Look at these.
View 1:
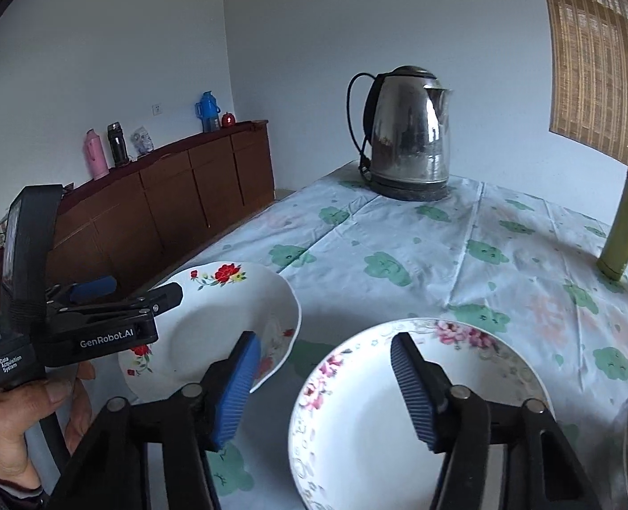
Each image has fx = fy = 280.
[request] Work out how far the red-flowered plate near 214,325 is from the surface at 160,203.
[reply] roughly 1.737m
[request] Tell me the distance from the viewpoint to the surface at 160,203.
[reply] Looks like 1.643m.
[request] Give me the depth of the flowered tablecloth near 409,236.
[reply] Its depth is about 0.368m.
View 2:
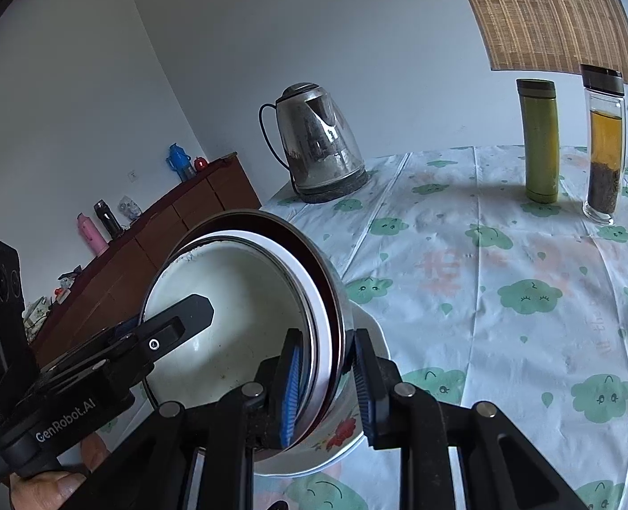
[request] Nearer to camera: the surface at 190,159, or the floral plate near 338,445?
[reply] The floral plate near 338,445 is closest.
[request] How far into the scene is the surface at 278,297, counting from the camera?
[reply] The surface at 278,297 sits about 0.139m away.
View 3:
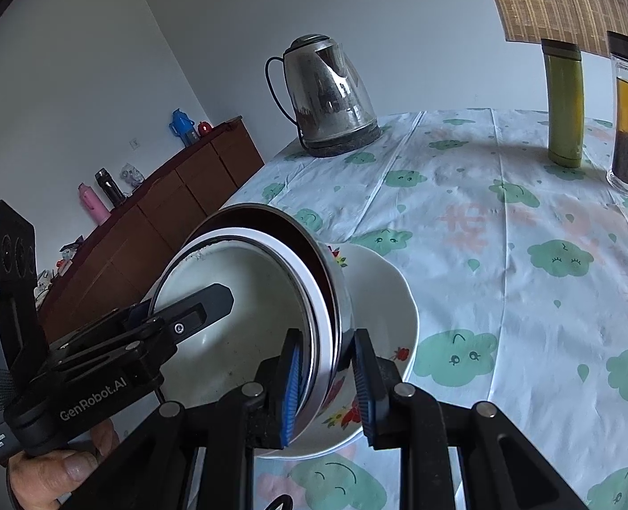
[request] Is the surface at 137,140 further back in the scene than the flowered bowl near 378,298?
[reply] Yes.
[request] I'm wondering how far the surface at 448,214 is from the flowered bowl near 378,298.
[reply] roughly 0.155m
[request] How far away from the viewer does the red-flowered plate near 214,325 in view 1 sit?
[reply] It's 0.253m away.
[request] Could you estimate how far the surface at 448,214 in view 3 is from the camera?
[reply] Looks like 0.275m.
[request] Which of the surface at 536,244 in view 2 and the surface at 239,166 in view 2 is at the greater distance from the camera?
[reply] The surface at 239,166 in view 2 is further.
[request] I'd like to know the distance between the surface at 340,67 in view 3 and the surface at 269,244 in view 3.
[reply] It's about 0.449m.
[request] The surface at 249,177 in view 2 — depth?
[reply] 2.509m.
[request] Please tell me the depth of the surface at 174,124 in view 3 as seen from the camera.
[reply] Roughly 2.072m.
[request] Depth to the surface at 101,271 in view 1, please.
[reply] 1.367m.
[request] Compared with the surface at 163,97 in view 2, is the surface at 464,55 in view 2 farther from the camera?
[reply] No.
